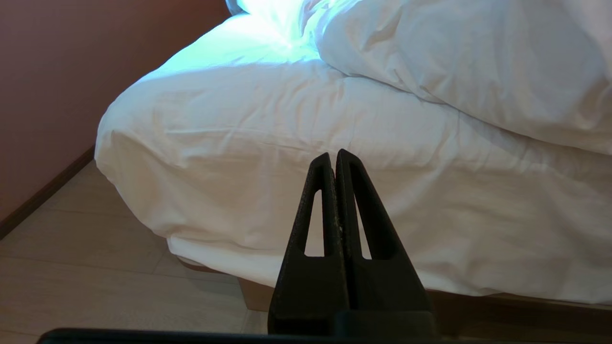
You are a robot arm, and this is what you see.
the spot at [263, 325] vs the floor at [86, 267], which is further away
floor at [86, 267]

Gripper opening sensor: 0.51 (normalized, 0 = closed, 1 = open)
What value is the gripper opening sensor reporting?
0.51 (normalized)

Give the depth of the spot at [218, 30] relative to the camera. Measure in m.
0.750

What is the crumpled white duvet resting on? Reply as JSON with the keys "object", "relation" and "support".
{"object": "duvet", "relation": "on", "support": "bed"}

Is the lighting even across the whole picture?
No, a bright bluish-white glow lights the top of the picture while the lower part and the wall are dimmer.

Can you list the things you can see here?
I can see a bed with white bedding, a tiled or plank-like floor, a reddish-brown wall with a dark baseboard, and the black gripper in front.

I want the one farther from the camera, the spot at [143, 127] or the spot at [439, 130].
spot at [143, 127]

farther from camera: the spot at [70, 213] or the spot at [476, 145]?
spot at [70, 213]

